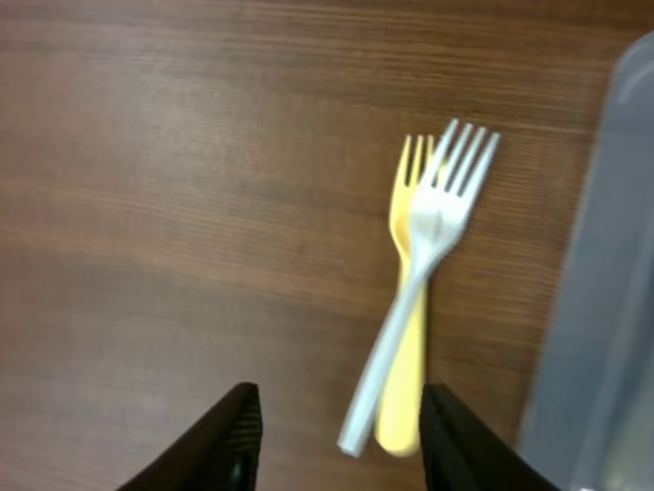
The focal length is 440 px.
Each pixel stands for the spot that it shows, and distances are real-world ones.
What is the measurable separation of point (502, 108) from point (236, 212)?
13.5cm

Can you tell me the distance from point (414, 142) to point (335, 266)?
0.232 feet

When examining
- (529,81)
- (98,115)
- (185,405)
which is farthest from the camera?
(185,405)

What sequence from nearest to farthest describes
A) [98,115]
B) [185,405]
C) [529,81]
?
[529,81], [98,115], [185,405]

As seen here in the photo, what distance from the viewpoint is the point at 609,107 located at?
0.636ft

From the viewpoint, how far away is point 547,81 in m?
0.20

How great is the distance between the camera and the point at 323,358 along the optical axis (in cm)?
22.9

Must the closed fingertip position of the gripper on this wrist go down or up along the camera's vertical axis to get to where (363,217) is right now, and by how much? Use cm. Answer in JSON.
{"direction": "up", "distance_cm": 4.7}

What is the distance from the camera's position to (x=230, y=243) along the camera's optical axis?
8.84 inches

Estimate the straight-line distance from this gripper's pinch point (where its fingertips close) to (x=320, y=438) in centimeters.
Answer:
15.8

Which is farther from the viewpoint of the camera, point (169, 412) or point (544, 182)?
point (169, 412)

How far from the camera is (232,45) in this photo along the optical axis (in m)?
0.21

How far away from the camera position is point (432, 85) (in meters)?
0.20

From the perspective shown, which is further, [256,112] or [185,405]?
[185,405]

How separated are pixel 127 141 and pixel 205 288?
0.08 metres

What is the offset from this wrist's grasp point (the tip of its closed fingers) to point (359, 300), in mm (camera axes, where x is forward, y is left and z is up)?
(127, -13, 6)

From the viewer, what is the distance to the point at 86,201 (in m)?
0.23

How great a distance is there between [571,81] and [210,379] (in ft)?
0.76

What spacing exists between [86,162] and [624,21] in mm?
261

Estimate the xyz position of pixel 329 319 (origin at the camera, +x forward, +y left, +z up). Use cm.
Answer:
(22.5, -0.1, -3.8)

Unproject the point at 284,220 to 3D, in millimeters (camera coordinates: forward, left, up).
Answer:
(219, 21, 12)

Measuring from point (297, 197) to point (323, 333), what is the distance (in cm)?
7.0

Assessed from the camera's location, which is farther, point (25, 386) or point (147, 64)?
point (25, 386)

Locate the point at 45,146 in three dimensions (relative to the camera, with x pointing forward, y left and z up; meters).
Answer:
(0.227, 0.142, 0.050)

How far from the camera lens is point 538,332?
8.44 inches

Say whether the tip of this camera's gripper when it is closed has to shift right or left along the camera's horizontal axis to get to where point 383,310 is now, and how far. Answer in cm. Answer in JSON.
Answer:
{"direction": "right", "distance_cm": 2.5}

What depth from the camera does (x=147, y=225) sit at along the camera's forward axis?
0.747ft
